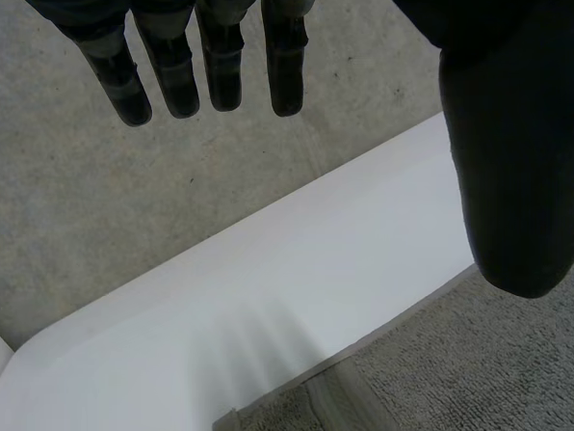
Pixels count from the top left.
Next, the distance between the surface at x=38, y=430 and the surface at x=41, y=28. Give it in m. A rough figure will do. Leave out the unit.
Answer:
0.49
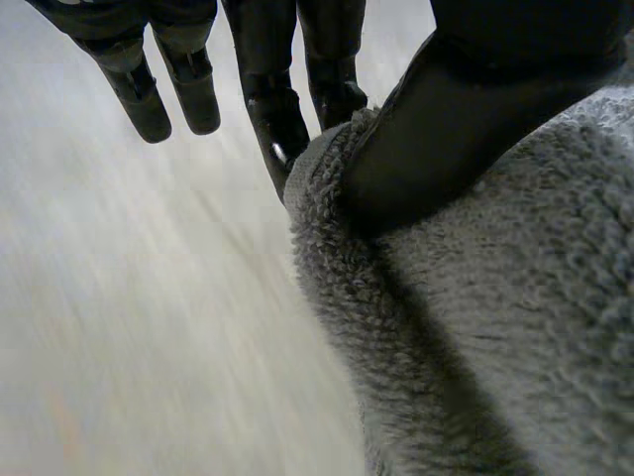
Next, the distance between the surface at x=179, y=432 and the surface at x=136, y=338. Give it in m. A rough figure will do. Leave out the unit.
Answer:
0.15
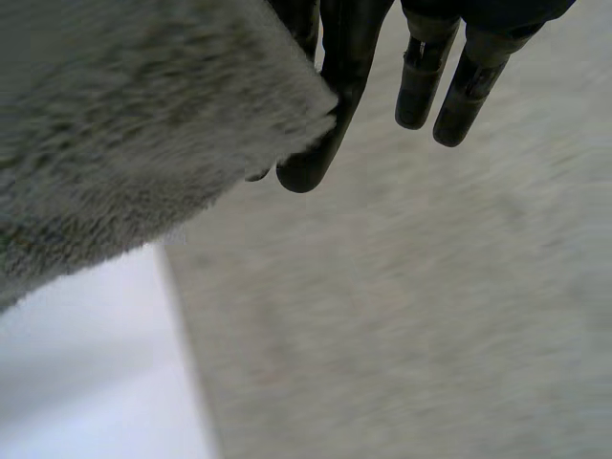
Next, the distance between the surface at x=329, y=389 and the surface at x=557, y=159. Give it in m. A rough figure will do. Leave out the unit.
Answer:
0.49
